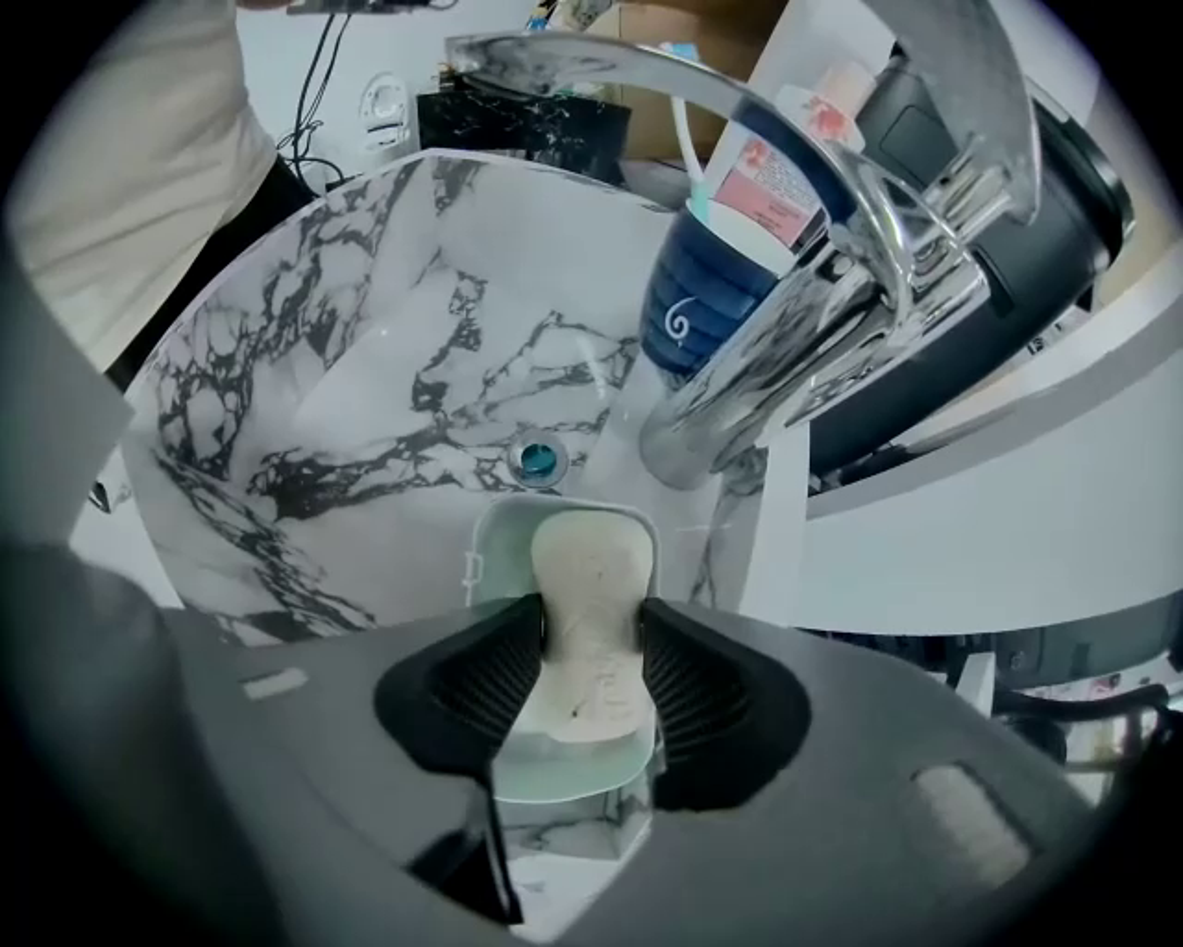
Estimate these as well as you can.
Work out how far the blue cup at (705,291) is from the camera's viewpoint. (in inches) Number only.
4.7

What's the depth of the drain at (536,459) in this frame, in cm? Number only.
27.6

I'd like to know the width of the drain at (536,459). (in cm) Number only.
5.8

